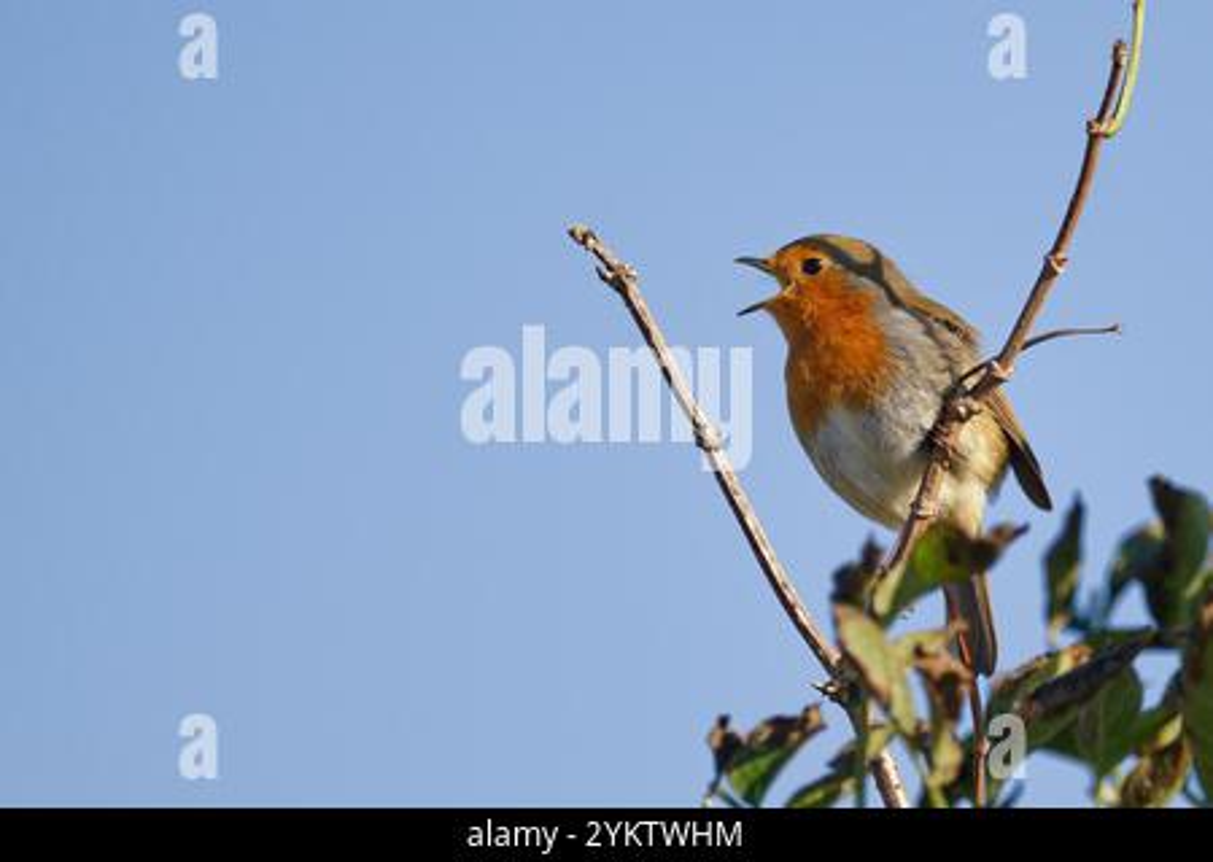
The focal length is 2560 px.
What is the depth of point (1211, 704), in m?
0.609
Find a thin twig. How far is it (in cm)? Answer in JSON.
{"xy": [737, 496], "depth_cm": 82.5}
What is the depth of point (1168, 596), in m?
0.606
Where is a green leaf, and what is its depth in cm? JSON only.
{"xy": [939, 701], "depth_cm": 60.9}
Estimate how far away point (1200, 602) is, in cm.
60.5
